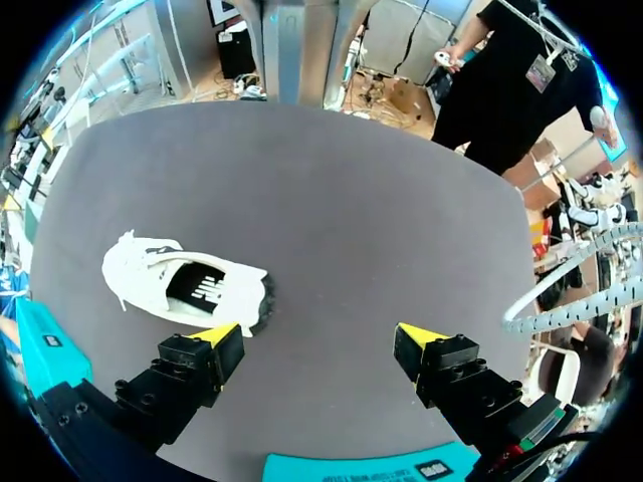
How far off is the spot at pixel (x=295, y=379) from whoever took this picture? Roughly 24.8 centimetres.
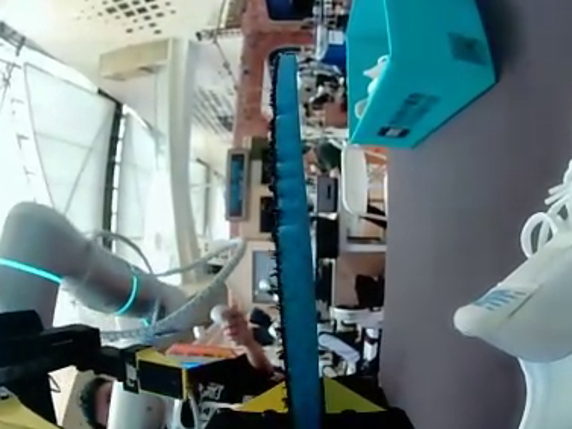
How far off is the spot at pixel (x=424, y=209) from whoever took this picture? Roughly 58.9 centimetres.
